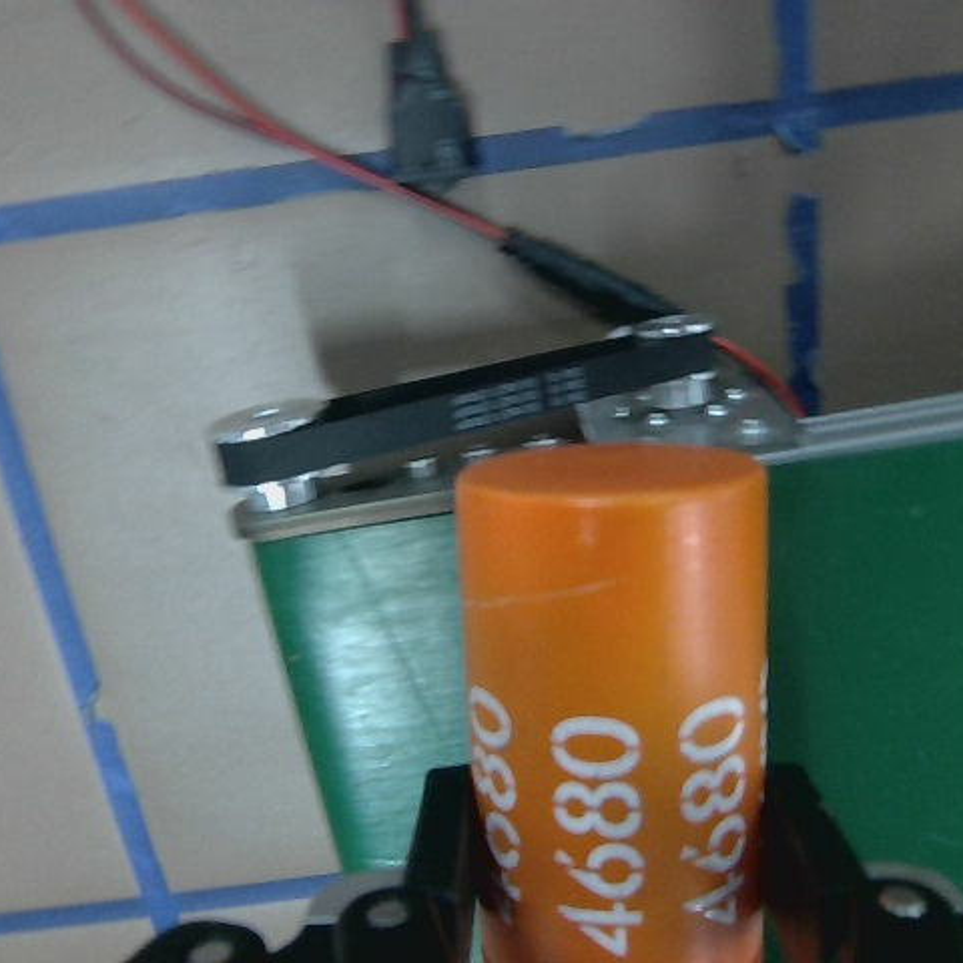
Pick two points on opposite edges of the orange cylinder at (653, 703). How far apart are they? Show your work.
Real size ≈ 4.4 cm
Edge pixels: (470, 703), (767, 703)
Size in the image = 767 − 470 = 297 px
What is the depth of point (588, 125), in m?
0.254
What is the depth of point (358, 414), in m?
0.214
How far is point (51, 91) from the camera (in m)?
0.248
